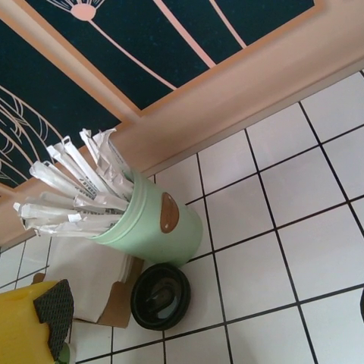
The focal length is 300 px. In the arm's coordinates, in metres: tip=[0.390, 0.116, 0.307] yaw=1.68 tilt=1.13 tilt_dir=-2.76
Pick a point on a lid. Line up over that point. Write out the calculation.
Lid: at (161, 296)
Where the gripper would land: (360, 356)
Gap right in the image ≈ -0.243 m
Gap up in the image ≈ 0.087 m
Image right, in the arm's axes = (cos(yaw), sin(yaw)) = (cos(1.68), sin(1.68)) = (-0.109, 0.994)
Image up, in the arm's axes = (-sin(yaw), cos(yaw)) = (-0.994, -0.109)
Move = gap right × image right + gap up × image up = -0.243 × (-0.109, 0.994) + 0.087 × (-0.994, -0.109) = (-0.060, -0.251) m
Target = tip + move = (0.390, 0.116) + (-0.060, -0.251) = (0.330, -0.135) m
Length of the move = √((-0.060)² + (-0.251)²) = 0.258 m
Lined up before moving (within 0.02 m)? 0.258 ≥ 0.02, so no
